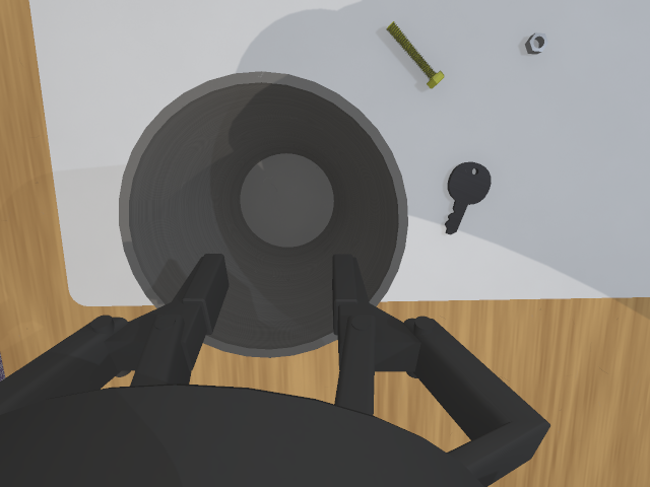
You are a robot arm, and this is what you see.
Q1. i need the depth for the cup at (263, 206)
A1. I'd say 218 mm.

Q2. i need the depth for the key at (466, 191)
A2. I'd say 222 mm.

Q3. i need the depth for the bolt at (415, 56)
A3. I'd say 203 mm.

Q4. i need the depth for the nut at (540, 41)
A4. I'd say 209 mm.

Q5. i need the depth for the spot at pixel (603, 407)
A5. I'd say 258 mm.

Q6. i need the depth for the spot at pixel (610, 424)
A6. I'd say 261 mm.

